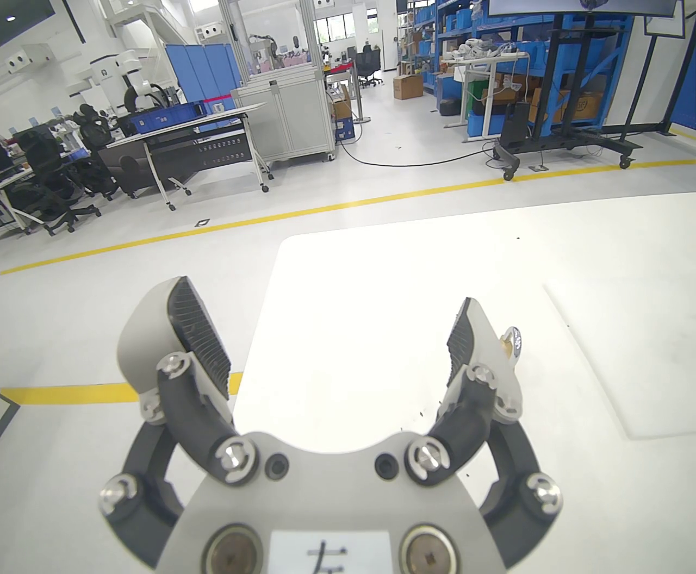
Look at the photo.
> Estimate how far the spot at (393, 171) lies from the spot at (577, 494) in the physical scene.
As the crow flies, the spot at (577, 494) to the spot at (393, 171) is 8.9 ft.
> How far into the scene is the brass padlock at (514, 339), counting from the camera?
In camera coordinates, the brass padlock at (514, 339) has a depth of 0.8 ft.
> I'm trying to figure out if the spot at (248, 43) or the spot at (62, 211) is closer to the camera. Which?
Of the spot at (62, 211) and the spot at (248, 43), the one nearer the lens is the spot at (248, 43).
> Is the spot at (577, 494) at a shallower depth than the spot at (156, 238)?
Yes.
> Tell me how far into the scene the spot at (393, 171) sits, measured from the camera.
The range from the camera to the spot at (393, 171) is 8.3 ft.
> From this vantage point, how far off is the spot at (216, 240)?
The depth of the spot at (216, 240) is 6.9 ft.
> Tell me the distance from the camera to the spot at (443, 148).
The depth of the spot at (443, 148) is 9.0 ft.
